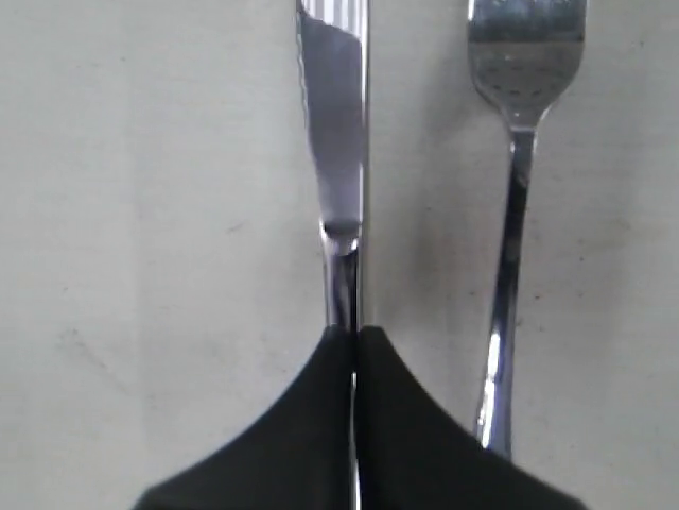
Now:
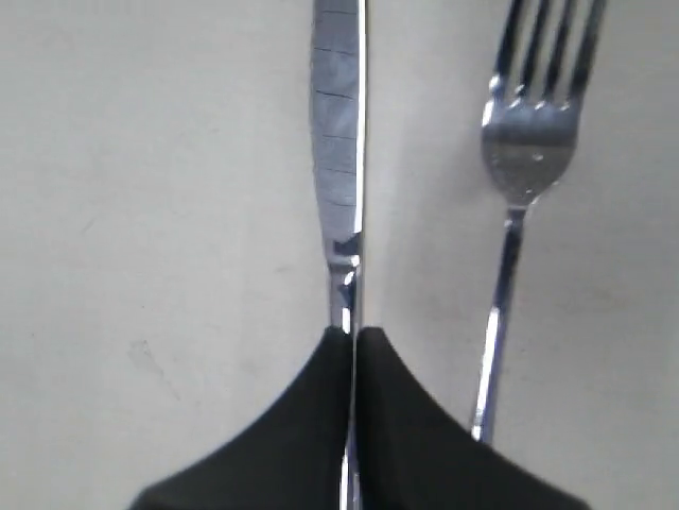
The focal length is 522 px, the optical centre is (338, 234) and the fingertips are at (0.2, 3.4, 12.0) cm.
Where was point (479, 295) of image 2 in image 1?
[482, 240]
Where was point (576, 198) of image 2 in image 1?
[586, 110]
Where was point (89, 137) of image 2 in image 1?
out of view
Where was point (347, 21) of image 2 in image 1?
out of view
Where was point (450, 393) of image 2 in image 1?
[454, 359]
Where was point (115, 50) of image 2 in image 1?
out of view
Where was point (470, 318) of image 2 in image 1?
[473, 266]
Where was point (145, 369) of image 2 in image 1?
[83, 362]
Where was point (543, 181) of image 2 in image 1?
[548, 93]
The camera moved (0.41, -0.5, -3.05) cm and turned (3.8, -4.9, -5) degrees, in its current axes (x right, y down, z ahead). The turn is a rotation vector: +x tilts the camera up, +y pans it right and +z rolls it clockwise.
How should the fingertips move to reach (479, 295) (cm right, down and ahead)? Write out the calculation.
Same point in image 1: (482, 240)
Lens distortion: small
Corrected for the turn = (482, 240) rotated by (-3.8, 4.9, 5) degrees = (529, 290)
Parallax in x = 529 - 479 = 50 px
Pixels from centre = 529 - 338 = 191 px
Depth = (focal length · move right - pixels from centre · move ahead) / parallax = (522 · 0.41 - 191 · (-3.05)) / 50 = (214.02 - (-582.55)) / 50 = 796.57 / 50 = 15.9 cm
Right of the camera = (x - centre x) · depth / focal length = (479 - 338) · 15.9 / 522 = 4.3 cm
Down from the camera = (y - centre y) · depth / focal length = (295 - 234) · 15.9 / 522 = 1.9 cm
From the fingertips = (right, down, depth) - fingertips = (4.3, 1.9, 15.9) - (0.2, 3.4, 12.0) = (4.1, -1.5, 3.9) cm
Would the fingertips close on that exact spot? no
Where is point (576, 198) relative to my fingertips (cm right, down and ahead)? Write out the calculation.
Same point in image 1: (586, 110)
Lens distortion: small
Corrected for the turn = (586, 110) rotated by (-3.8, 4.9, 5) degrees = (648, 166)
Parallax in x = 648 - 576 = 72 px
Pixels from centre = 648 - 338 = 310 px
Depth = (focal length · move right - pixels from centre · move ahead) / parallax = (522 · 0.41 - 310 · (-3.05)) / 72 = (214.02 - (-945.5)) / 72 = 1159.52 / 72 = 16.1 cm
Right of the camera = (x - centre x) · depth / focal length = (576 - 338) · 16.1 / 522 = 7.3 cm
Down from the camera = (y - centre y) · depth / focal length = (198 - 234) · 16.1 / 522 = -1.1 cm
From the fingertips = (right, down, depth) - fingertips = (7.3, -1.1, 16.1) - (0.2, 3.4, 12.0) = (7.1, -4.5, 4.1) cm
Would the fingertips close on that exact spot? no
